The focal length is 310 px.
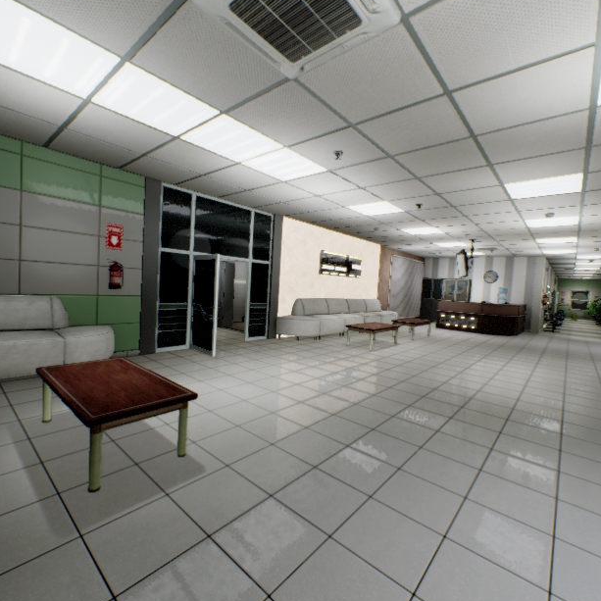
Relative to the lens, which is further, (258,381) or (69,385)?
(258,381)

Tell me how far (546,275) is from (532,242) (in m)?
7.09

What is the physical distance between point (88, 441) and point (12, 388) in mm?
2031

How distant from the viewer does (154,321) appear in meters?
6.01

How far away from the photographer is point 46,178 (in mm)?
4635

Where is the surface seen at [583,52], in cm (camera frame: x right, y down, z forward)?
(207, -181, 231)

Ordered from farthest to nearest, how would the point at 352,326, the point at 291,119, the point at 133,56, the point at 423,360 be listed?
the point at 352,326 > the point at 423,360 > the point at 291,119 > the point at 133,56

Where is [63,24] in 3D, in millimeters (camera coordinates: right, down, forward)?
(-1741, -2028, 2266)

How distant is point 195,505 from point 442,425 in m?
2.72

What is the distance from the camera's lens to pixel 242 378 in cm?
479

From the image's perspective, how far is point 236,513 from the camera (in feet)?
6.59

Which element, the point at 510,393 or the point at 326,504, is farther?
the point at 510,393

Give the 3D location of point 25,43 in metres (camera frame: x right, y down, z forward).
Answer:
(-2.22, -2.07, 2.48)

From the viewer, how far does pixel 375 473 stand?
2.55 metres

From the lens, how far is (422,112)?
3179mm

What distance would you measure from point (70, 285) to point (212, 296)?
2.27 m

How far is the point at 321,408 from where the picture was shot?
382 centimetres

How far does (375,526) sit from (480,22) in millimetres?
3347

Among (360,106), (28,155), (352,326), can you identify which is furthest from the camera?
(352,326)

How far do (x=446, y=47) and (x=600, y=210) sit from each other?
6254 millimetres

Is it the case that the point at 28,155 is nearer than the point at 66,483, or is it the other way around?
the point at 66,483

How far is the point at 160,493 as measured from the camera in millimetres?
2141

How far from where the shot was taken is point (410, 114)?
322cm
